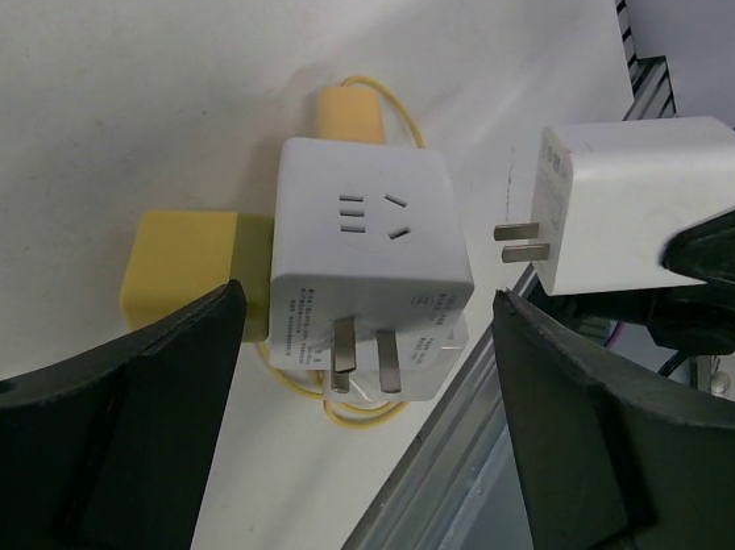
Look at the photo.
(1) To get the yellow plug at (186,253) out of the picture by the shortest sideways route, do I slide it left or right?
Solution: left
(2) In normalised coordinates running from -1 at the left edge to +1 at the right edge, is the yellow plug at (186,253)'s horizontal coordinate negative or positive?
Solution: negative
